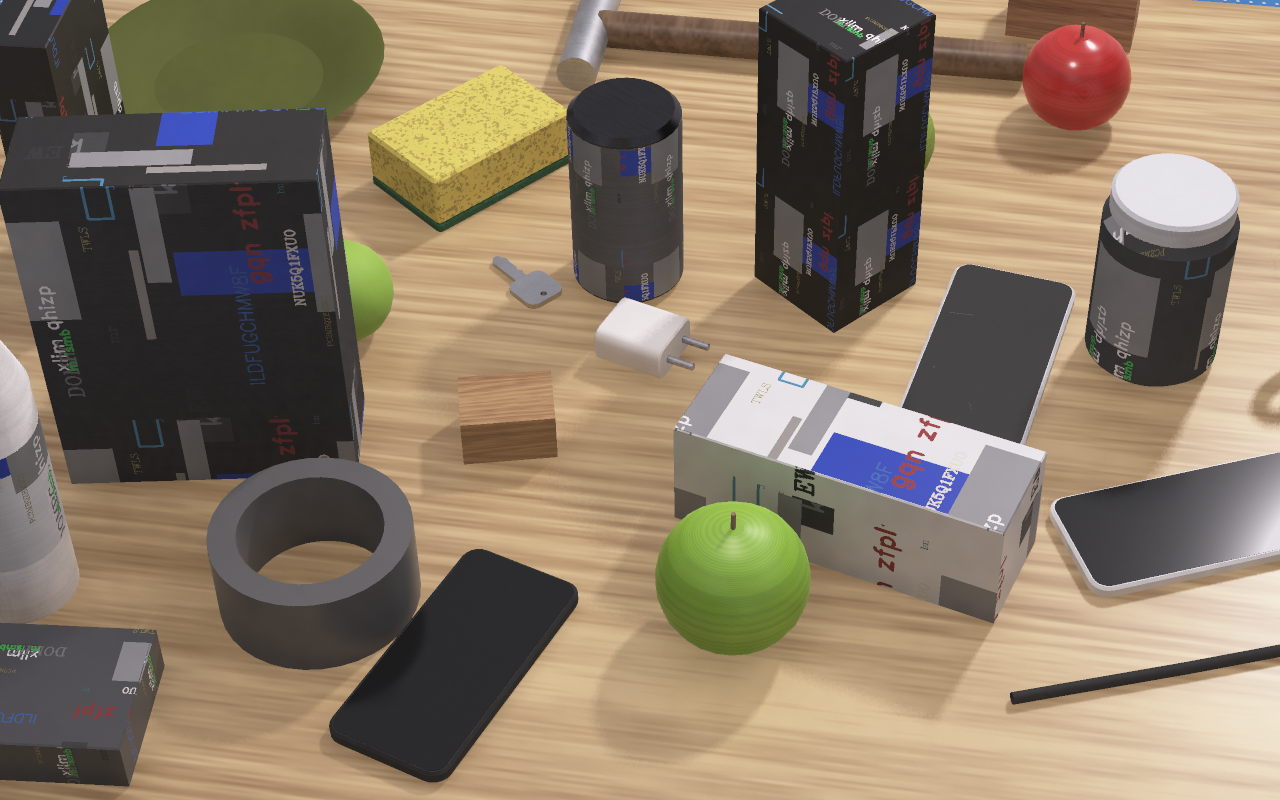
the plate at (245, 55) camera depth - 1.6 m
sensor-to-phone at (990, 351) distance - 1.4 m
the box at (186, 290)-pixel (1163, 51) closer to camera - the box at (186, 290)
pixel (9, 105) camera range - 1.3 m
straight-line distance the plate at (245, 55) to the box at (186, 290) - 0.4 m
